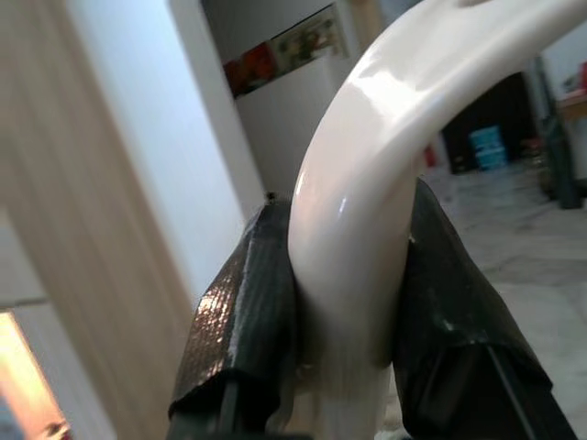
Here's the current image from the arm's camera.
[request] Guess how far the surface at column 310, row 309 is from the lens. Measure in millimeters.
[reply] 67 mm
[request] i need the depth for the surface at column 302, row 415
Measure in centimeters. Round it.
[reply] 8 cm
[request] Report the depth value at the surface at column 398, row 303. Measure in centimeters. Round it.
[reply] 6 cm
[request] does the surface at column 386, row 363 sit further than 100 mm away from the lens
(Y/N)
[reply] N
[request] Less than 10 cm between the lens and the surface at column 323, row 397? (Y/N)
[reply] Y
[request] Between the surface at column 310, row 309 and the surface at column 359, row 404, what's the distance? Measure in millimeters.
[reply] 25 mm
